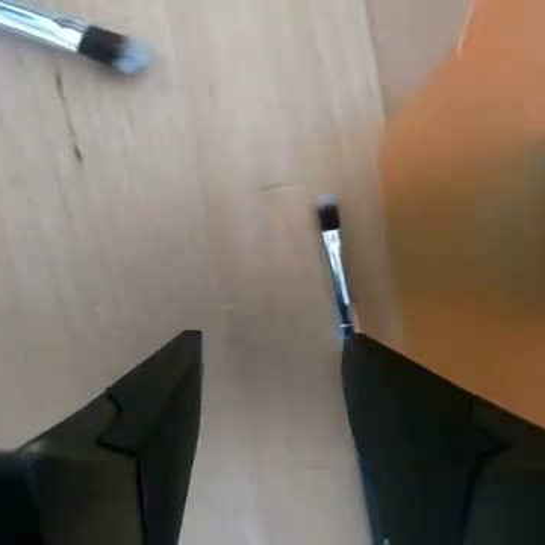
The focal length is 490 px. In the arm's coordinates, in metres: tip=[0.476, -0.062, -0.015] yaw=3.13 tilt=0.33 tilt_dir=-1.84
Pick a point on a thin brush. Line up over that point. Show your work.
Thin brush: at (329, 218)
Where the gripper would land: (278, 352)
Error right in the image ≈ 0.010 m
Error up in the image ≈ 0.029 m
Image right, in the arm's axes = (cos(yaw), sin(yaw)) = (cos(3.13), sin(3.13)) = (-1.000, 0.012)
Image up, in the arm's axes = (-sin(yaw), cos(yaw)) = (-0.012, -1.000)
Move = error right × image right + error up × image up = 0.010 × (-1.000, 0.012) + 0.029 × (-0.012, -1.000) = (-0.010, -0.029) m
Target = tip + move = (0.476, -0.062) + (-0.010, -0.029) = (0.466, -0.091) m
Distance to move = √((-0.010)² + (-0.029)²) = 0.031 m
Lined up before the move (within 0.02 m)? 0.031 ≥ 0.02, so no
